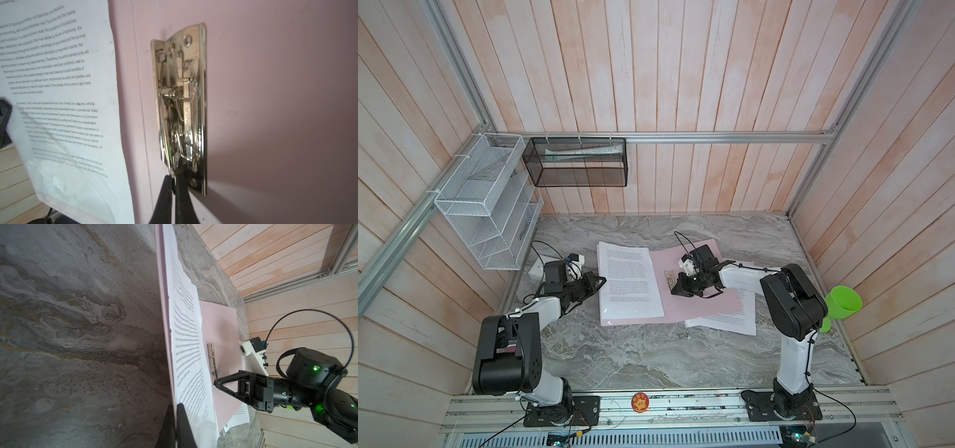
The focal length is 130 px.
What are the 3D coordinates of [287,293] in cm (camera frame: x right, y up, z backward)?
(63.0, 24.0, -70.2)

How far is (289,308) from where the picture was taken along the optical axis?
2.276 feet

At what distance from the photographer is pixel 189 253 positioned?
312 millimetres

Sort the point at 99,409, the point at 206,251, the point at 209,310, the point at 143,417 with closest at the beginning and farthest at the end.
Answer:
the point at 99,409 < the point at 143,417 < the point at 209,310 < the point at 206,251

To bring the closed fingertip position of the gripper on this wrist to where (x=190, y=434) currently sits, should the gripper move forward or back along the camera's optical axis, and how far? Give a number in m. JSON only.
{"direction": "back", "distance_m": 0.028}

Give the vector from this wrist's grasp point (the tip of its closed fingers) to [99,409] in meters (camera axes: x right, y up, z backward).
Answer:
(-0.075, -0.015, -0.031)

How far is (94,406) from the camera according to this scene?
12.2 centimetres

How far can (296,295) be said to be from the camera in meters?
0.68

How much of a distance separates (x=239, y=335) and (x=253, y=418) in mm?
364

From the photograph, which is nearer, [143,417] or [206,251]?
[143,417]

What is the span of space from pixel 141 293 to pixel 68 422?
6.10 inches

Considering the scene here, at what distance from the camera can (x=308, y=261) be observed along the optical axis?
55.8 cm

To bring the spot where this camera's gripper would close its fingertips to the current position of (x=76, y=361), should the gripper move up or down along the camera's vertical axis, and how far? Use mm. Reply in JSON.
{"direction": "up", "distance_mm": 31}

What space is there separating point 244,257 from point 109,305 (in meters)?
0.58

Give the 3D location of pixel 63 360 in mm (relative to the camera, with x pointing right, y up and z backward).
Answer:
(-99, -17, -110)

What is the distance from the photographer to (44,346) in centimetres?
10.2

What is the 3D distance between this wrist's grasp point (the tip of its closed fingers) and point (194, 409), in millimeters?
63

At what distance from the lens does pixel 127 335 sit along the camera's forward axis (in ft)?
0.52

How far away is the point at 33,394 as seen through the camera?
94 mm

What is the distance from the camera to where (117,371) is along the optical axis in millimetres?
144

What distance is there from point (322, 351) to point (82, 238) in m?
0.95

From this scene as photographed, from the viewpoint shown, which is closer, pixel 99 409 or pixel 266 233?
pixel 99 409

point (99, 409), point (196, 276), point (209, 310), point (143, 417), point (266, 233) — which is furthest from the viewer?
point (266, 233)

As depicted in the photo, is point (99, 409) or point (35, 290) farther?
point (99, 409)

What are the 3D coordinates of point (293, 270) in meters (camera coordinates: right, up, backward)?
(0.574, 0.311, -0.609)

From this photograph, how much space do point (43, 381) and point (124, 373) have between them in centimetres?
6.7

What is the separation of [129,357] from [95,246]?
125 mm
